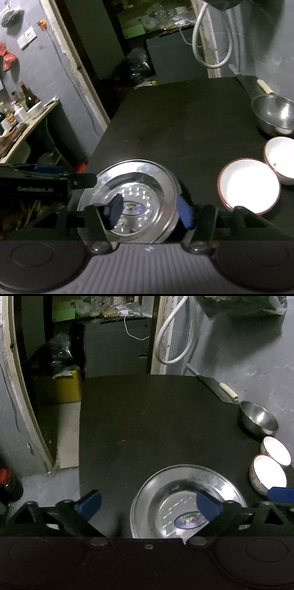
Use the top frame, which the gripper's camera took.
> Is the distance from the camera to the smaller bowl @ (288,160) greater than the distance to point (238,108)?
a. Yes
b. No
b. No
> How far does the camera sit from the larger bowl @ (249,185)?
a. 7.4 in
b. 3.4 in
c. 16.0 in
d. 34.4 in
a. 7.4 in
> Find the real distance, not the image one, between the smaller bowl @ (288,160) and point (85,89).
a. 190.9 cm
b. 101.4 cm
b. 101.4 cm
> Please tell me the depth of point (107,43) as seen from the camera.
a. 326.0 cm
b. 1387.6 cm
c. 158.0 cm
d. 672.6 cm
c. 158.0 cm
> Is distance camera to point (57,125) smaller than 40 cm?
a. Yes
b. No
b. No
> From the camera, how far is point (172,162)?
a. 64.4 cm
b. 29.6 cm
b. 29.6 cm
